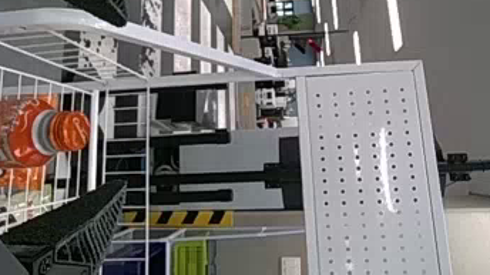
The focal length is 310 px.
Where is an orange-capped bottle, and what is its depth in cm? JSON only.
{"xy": [36, 131], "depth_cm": 27.1}
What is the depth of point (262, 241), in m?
2.00
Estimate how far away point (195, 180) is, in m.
1.39
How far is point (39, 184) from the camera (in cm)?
51.7
